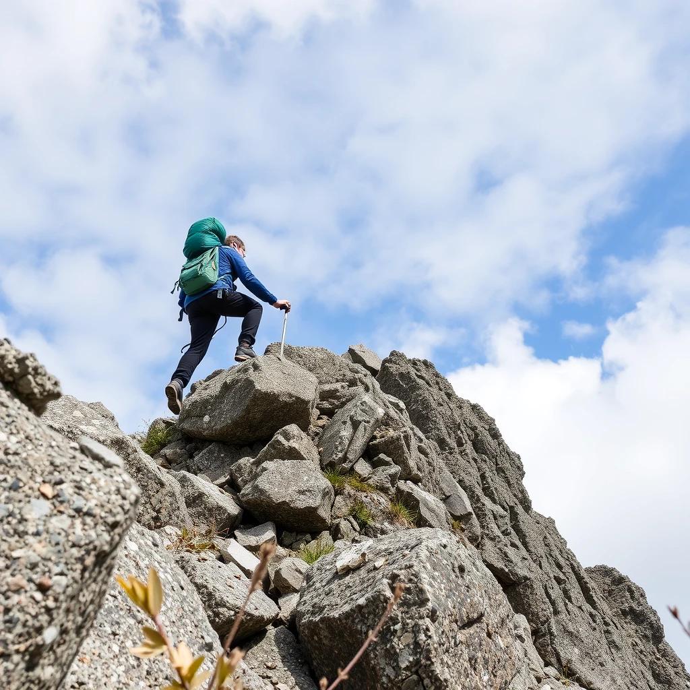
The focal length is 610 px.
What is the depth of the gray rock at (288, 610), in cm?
673.8
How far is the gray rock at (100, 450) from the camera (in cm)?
308.6
